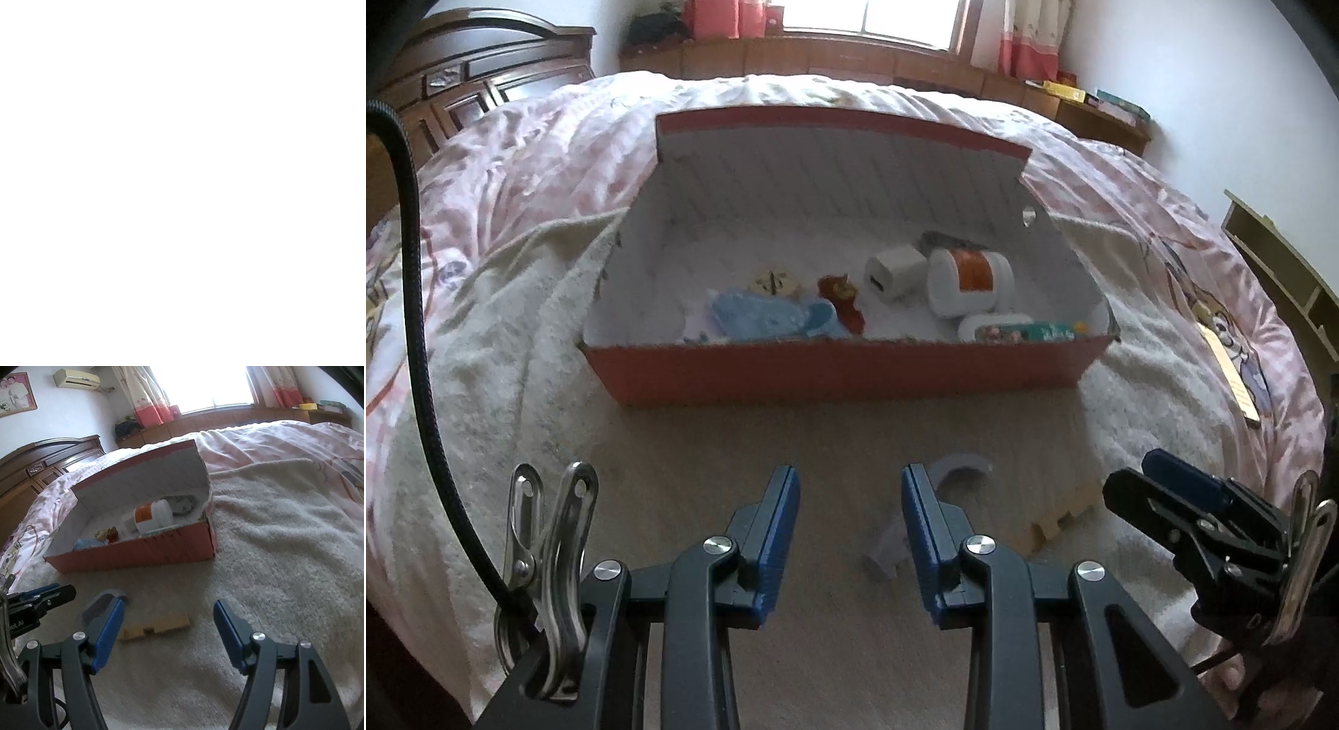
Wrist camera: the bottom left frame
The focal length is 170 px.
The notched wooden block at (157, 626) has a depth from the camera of 14.1 centimetres.
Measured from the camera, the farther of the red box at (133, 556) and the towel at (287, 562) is the red box.
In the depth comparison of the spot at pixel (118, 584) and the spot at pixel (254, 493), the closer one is the spot at pixel (118, 584).
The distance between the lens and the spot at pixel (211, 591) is 16.0 centimetres.
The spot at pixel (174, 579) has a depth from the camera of 18.2 centimetres.
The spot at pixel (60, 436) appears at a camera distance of 107.9 centimetres.
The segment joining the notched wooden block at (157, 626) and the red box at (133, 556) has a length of 8.5 centimetres.
